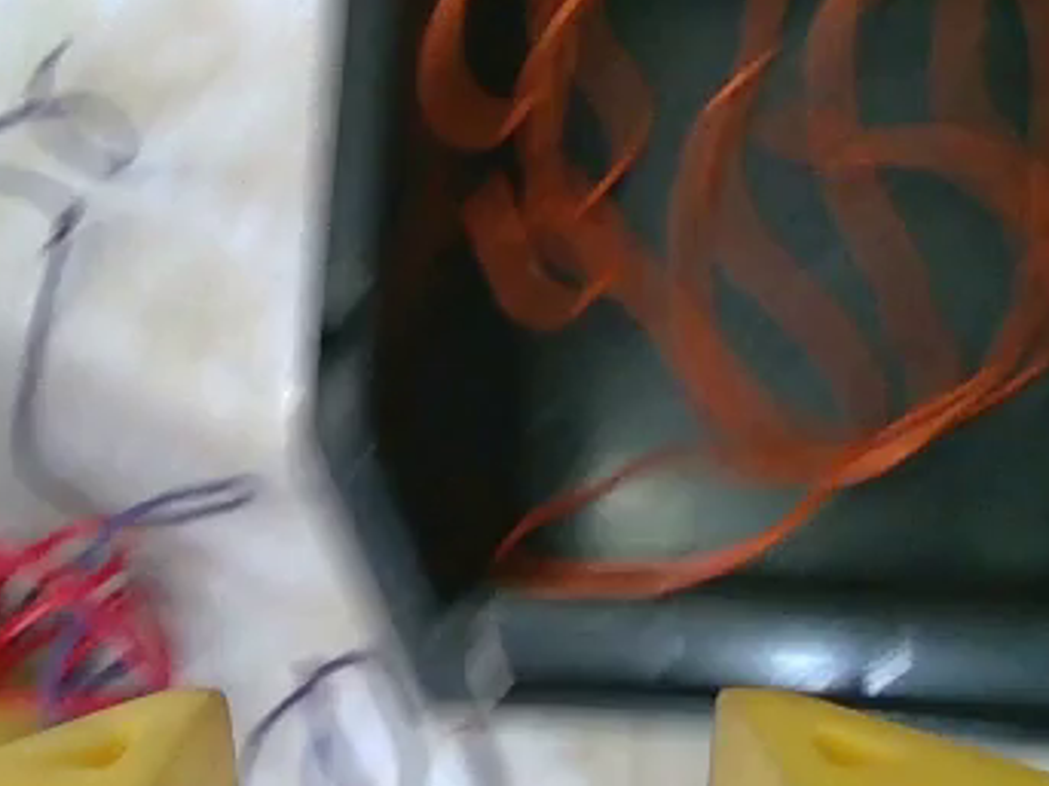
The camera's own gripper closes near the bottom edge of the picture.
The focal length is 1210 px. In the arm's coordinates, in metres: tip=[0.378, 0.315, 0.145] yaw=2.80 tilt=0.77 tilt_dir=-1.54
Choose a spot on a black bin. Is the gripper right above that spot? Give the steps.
Black bin: at (359, 313)
Going straight down, the gripper lands at: (680, 677)
Gap right in the image ≈ -0.036 m
Gap up in the image ≈ 0.051 m
Image right, in the arm's axes = (cos(yaw), sin(yaw)) = (cos(2.80), sin(2.80)) = (-0.942, 0.335)
Image up, in the arm's axes = (-sin(yaw), cos(yaw)) = (-0.335, -0.942)
Move = gap right * image right + gap up * image up = -0.036 * (-0.942, 0.335) + 0.051 * (-0.335, -0.942) = (0.017, -0.060) m
Goal = tip + move = (0.378, 0.315) + (0.017, -0.060) = (0.395, 0.255) m
Distance to move = sqrt(0.017^2 + (-0.060)^2) = 0.062 m
Lined up (within 0.02 m)? 0.062 >= 0.02, so no
